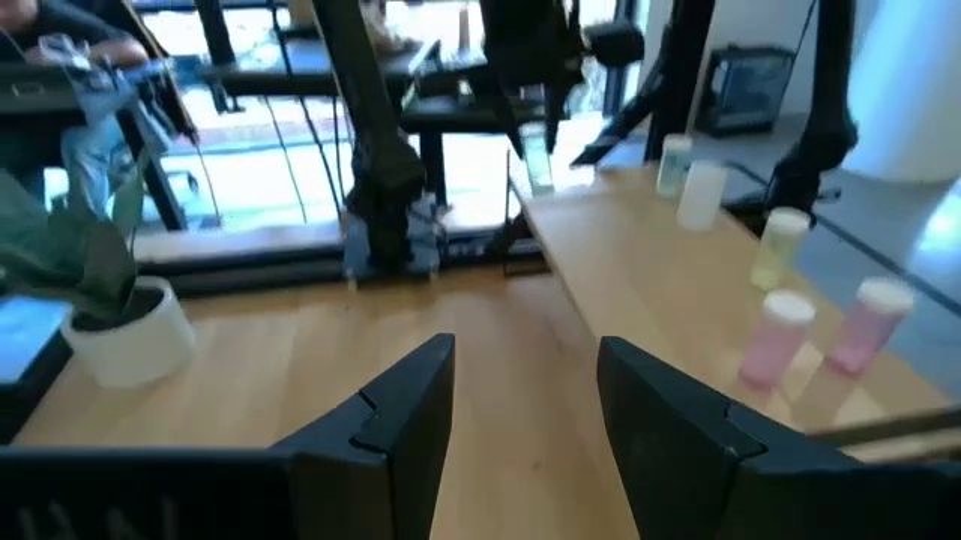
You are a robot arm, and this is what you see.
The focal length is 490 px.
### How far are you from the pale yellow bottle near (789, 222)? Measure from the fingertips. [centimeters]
Approx. 33.3 cm.

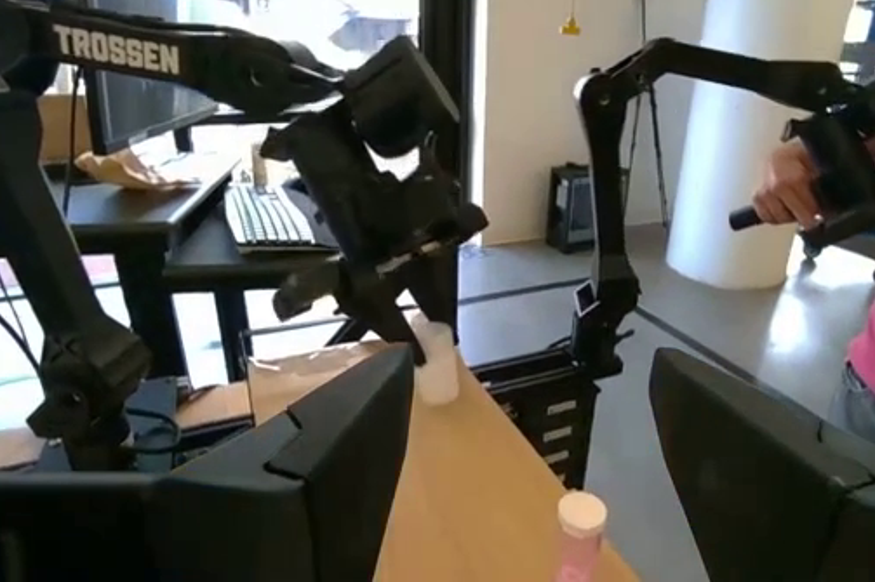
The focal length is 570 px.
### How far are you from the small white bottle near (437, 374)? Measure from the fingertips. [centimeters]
Approx. 36.8 cm.

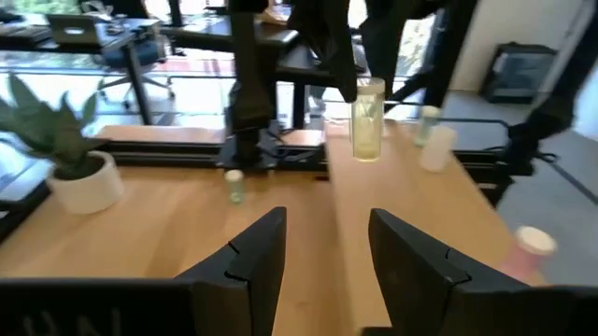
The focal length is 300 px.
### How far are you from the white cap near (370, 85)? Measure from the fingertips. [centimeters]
Approx. 14.1 cm.

